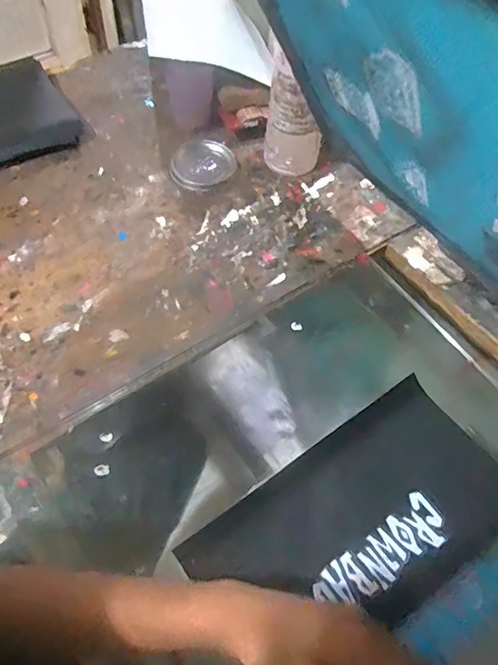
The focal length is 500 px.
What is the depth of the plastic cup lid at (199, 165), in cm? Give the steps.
Opposite edges: (169, 165), (238, 165)
True span ≈ 10.3 cm
Apparent span = 238 - 169 = 69 px
Depth = focal length × true span / apparent span = 500 × 10.3 / 69 = 74.6 cm
